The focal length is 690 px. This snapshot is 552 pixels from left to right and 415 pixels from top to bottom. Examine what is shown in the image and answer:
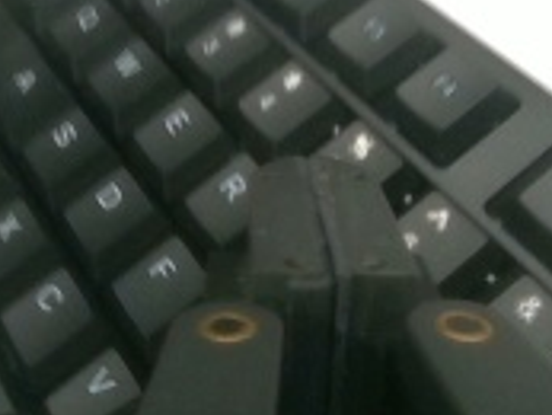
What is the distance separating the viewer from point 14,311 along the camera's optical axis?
12.1 cm

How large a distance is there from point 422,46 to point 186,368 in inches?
3.40

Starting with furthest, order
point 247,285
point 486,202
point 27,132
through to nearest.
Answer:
1. point 27,132
2. point 486,202
3. point 247,285

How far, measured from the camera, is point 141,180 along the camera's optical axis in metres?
0.132

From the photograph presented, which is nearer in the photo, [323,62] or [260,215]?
[260,215]

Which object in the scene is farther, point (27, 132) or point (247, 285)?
point (27, 132)

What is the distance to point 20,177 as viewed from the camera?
138mm

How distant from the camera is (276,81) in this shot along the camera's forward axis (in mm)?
129

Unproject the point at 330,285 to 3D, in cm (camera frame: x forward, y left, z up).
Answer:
(7.6, -0.6, -0.8)

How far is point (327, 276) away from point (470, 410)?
0.89 inches

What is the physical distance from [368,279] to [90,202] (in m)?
0.069

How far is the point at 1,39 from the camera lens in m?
0.151

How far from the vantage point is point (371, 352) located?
0.077 m

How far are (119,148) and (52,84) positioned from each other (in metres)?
0.022

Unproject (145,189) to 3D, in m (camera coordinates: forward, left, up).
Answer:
(0.131, 0.025, 0.003)

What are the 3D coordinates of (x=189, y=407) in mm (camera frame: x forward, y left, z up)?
(58, 7, -17)

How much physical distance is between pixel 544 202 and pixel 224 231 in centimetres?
5.1

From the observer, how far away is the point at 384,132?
124mm

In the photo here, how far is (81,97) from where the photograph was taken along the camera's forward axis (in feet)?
0.473

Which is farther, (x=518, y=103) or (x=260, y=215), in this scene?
(x=518, y=103)

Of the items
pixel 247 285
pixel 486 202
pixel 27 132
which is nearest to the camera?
pixel 247 285

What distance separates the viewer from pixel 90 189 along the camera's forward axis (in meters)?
0.128

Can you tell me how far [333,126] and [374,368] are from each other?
57 millimetres
